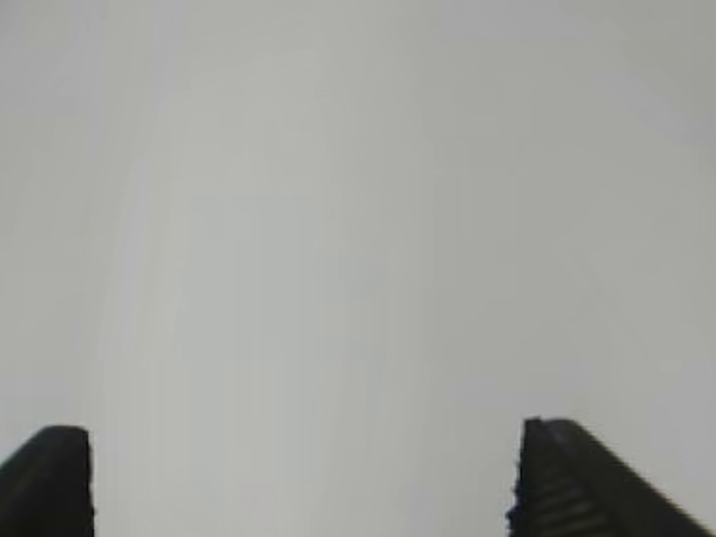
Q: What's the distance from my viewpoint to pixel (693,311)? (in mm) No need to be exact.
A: 368 mm
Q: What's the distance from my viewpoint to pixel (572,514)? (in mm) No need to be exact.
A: 100 mm
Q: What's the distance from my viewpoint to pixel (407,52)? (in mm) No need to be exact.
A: 424 mm
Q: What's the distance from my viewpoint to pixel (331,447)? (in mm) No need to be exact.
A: 343 mm
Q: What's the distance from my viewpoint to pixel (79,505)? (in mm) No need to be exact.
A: 110 mm
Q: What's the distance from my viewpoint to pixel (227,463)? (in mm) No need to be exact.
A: 341 mm
